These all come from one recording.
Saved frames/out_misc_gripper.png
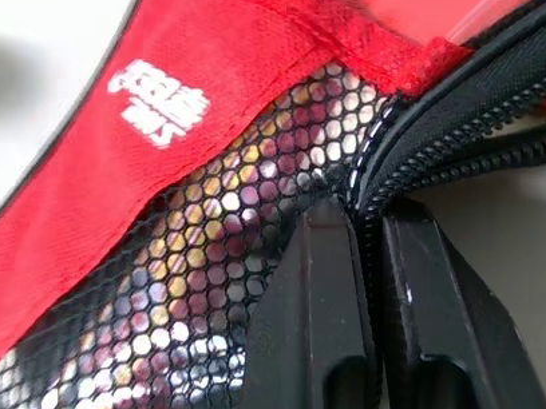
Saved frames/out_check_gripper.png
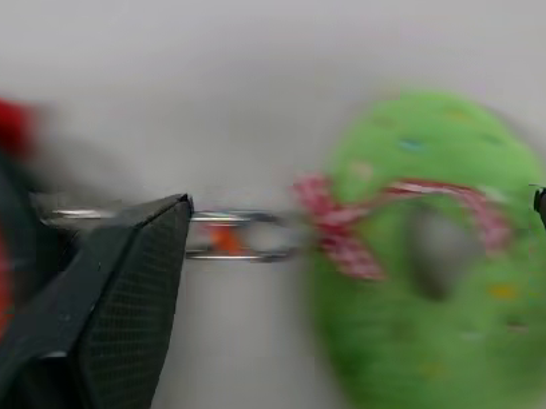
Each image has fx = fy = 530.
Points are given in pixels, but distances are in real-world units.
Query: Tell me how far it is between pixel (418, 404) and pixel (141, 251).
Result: around 2.7 inches
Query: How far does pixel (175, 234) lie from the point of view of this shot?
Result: around 3.8 inches
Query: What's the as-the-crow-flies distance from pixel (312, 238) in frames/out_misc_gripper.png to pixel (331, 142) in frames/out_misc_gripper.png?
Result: around 0.9 inches
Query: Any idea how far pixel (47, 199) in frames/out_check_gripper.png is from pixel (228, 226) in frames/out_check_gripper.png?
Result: around 1.8 inches
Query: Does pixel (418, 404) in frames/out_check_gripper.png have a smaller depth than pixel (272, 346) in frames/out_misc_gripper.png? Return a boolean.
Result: false
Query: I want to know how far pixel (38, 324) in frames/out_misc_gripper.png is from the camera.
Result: around 5.0 inches
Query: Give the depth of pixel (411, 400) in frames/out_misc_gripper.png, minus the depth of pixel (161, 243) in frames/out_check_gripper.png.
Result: -0.9 inches
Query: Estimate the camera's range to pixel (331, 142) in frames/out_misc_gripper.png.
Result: around 3.7 inches
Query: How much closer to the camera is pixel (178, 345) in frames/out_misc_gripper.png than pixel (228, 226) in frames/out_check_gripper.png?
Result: 1.1 inches
